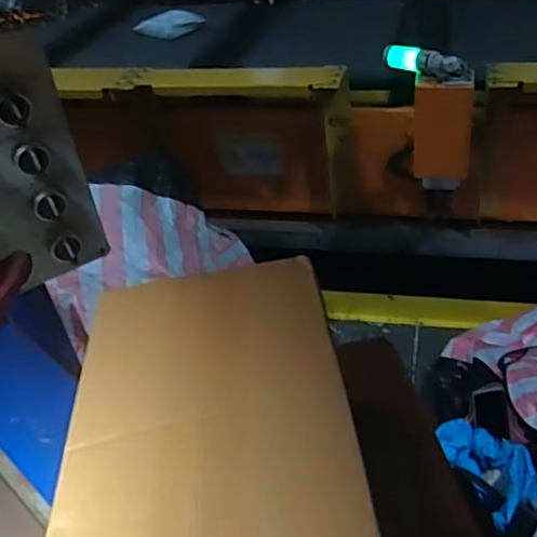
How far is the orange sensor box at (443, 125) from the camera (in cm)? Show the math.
Edge pixels: (446, 82), (439, 189)
True span ≈ 26.2 cm
Span in pixels = sqrt((446 - 439)^2 + (189 - 82)^2) = 107 px
Focal length ≈ 610 px
Depth = focal length * true span / span in pixels = 610 * 26.2 / 107 = 149.4 cm
